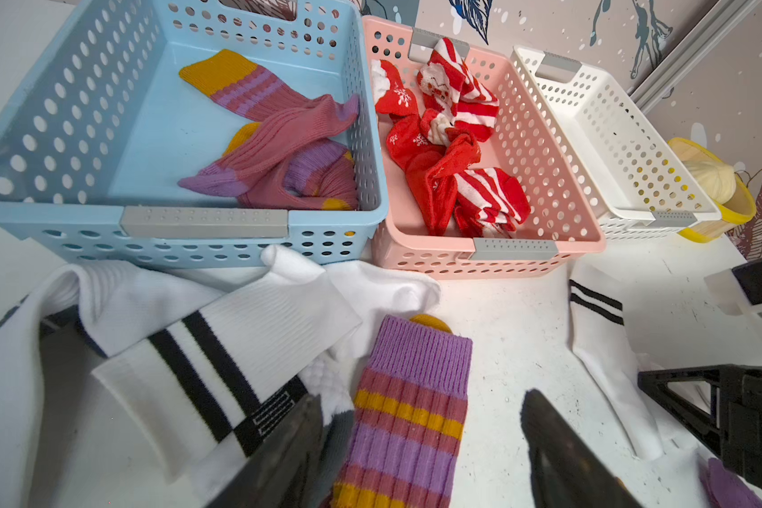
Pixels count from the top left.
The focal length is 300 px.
Is a small rightward camera yaw a good way to centre the white sock at x=192, y=380?
no
Which border of the frame, left or right, lies furthest from the blue basket at x=105, y=128?
right
